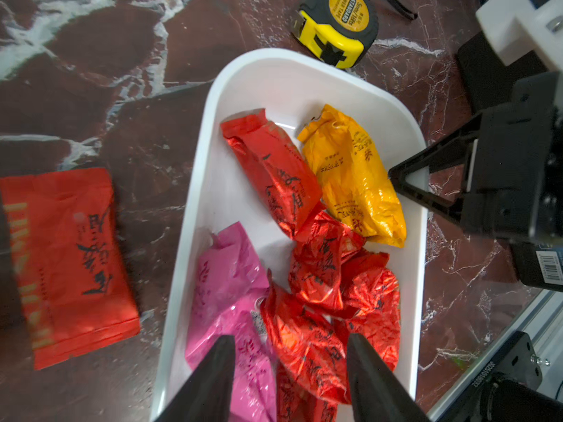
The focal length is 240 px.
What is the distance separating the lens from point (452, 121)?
30.7 cm

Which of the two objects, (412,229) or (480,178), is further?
(412,229)

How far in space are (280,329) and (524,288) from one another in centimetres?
40.3

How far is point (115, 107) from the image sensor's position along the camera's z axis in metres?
0.17

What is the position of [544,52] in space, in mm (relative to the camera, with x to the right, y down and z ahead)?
(135, -77, 116)

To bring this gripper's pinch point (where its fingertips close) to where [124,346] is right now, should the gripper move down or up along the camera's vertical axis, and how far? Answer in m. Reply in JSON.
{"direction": "down", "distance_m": 0.036}

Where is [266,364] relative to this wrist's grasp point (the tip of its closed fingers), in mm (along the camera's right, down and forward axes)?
(-13, 43, 58)

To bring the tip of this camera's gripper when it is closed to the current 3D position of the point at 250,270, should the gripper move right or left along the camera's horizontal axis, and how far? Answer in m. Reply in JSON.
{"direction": "left", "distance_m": 0.023}

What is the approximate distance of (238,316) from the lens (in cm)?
14.5

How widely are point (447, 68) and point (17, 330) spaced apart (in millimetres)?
487

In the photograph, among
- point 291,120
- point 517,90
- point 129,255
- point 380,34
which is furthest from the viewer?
point 380,34

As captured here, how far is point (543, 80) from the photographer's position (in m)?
0.09

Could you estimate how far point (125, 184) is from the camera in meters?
0.17

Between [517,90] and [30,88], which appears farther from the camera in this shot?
[30,88]

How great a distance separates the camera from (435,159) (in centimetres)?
16.3

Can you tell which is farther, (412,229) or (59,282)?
(412,229)

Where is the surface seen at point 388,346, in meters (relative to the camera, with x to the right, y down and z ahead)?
(0.074, 0.088, 0.161)

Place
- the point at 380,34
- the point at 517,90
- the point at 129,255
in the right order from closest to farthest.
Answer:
the point at 517,90, the point at 129,255, the point at 380,34

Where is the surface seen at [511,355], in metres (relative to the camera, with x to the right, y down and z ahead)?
(0.298, 0.175, 0.294)

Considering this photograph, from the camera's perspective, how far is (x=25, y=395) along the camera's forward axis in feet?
0.48

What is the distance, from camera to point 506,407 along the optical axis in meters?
0.25

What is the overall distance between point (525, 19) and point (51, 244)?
0.29m

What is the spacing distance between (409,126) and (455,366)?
0.27 metres

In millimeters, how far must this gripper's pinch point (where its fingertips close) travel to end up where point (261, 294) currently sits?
59

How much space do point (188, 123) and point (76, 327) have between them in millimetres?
147

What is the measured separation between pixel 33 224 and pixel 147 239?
6.0 centimetres

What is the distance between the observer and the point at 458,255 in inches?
11.41
